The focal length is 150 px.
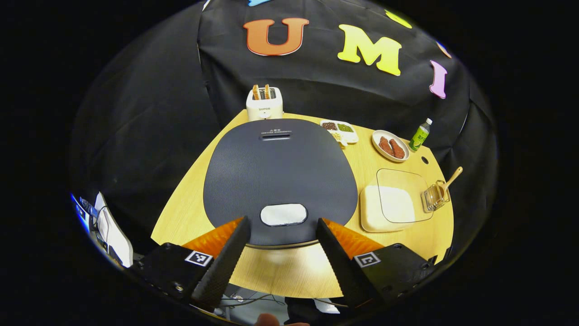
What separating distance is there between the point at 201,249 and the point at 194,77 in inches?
33.04

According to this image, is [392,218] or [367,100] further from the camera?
[367,100]

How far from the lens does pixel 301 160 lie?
207 mm

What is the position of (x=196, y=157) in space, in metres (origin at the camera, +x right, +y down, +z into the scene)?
(-0.554, -0.047, 0.756)

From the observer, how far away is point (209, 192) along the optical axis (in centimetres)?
17.2

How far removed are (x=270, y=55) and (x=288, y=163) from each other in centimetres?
63.9

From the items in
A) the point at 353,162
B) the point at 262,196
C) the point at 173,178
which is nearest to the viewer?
the point at 262,196

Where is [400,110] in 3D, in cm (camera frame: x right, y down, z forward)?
(59.1, -31.8, 53.5)

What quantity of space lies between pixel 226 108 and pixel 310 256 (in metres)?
0.881

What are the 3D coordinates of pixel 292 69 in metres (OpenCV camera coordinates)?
(0.021, -0.494, 0.527)

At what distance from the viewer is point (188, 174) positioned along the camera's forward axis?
36.0cm

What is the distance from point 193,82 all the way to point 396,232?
3.460 ft

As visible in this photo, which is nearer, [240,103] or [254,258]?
[254,258]

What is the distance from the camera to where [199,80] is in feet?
1.768

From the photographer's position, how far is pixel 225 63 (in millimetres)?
509

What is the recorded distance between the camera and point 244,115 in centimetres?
57.7

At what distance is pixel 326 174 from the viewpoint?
7.61 inches

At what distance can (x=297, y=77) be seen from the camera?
55.2cm

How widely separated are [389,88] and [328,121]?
40.8 centimetres

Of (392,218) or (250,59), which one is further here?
(250,59)

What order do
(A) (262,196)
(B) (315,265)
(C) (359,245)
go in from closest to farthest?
1. (C) (359,245)
2. (A) (262,196)
3. (B) (315,265)

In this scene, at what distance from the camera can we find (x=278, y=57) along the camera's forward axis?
490 millimetres

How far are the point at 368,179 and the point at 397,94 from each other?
56.5 cm
